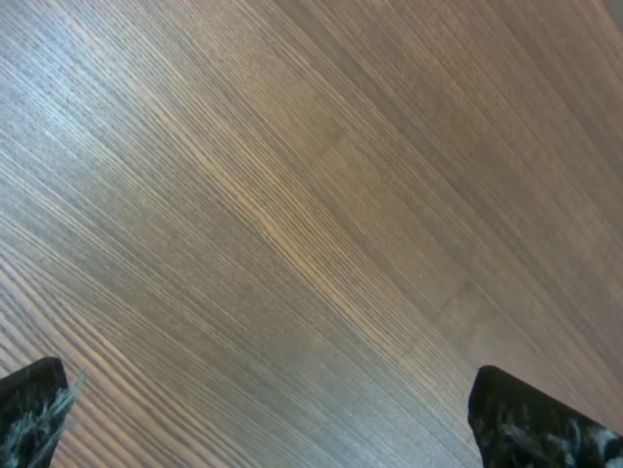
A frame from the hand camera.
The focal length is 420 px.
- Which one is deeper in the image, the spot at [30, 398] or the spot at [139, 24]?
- the spot at [139, 24]
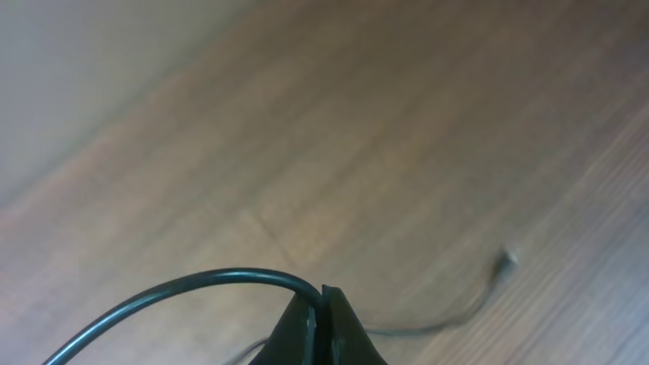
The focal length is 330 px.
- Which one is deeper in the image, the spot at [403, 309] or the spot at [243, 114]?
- the spot at [243, 114]
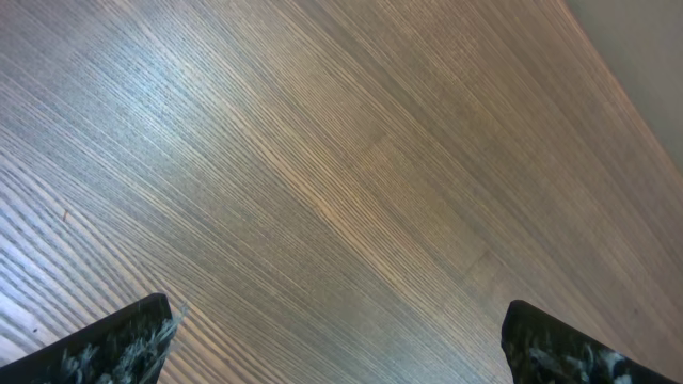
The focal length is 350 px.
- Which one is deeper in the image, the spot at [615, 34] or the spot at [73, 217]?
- the spot at [615, 34]
